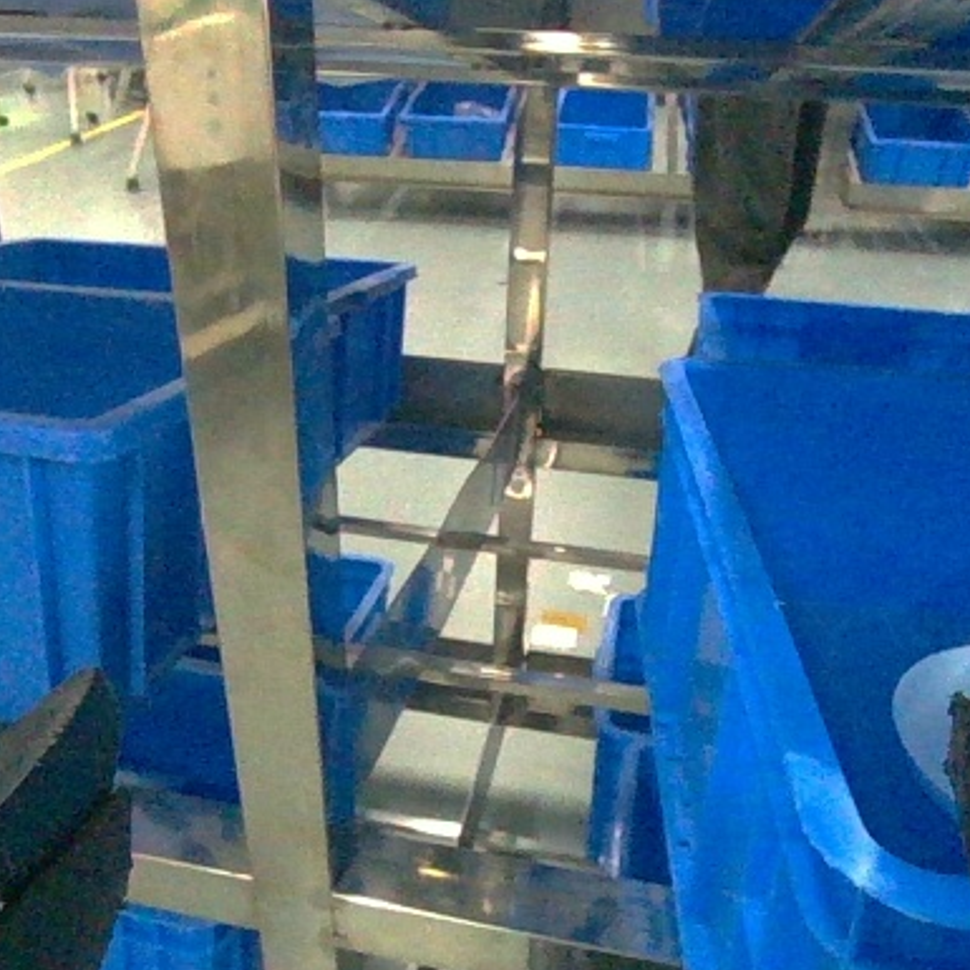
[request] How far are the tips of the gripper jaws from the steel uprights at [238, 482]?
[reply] Roughly 10.1 in
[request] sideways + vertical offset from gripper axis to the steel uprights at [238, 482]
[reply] 3.2 in left, then 4.2 in down
